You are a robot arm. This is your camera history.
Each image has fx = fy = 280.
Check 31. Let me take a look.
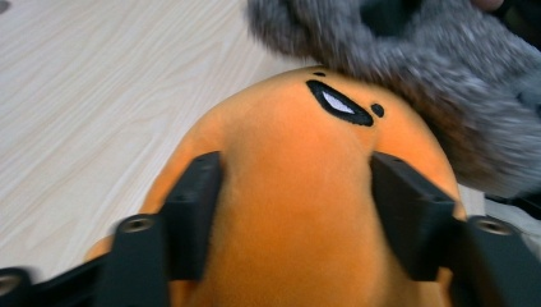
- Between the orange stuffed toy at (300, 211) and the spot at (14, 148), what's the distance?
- approx. 0.228 m
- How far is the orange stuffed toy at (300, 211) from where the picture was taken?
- approx. 0.082 m
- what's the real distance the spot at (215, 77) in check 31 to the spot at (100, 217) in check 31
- approx. 0.142 m
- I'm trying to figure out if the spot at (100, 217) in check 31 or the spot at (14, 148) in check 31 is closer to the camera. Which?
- the spot at (100, 217) in check 31
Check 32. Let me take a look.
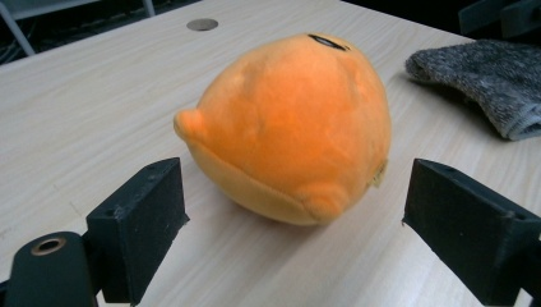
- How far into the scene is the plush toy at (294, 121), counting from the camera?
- approx. 0.140 m
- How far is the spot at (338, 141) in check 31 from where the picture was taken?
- approx. 0.090 m
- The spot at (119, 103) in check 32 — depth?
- approx. 0.294 m
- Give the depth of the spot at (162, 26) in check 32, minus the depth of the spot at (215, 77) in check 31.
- 0.182 m
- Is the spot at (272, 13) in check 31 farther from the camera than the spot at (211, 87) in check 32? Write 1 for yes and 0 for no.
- 0
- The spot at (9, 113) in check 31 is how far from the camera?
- approx. 0.219 m
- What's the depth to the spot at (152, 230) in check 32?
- approx. 0.076 m
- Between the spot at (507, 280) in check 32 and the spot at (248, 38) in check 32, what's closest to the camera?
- the spot at (507, 280) in check 32
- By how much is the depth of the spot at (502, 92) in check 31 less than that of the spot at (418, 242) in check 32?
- 0.095 m
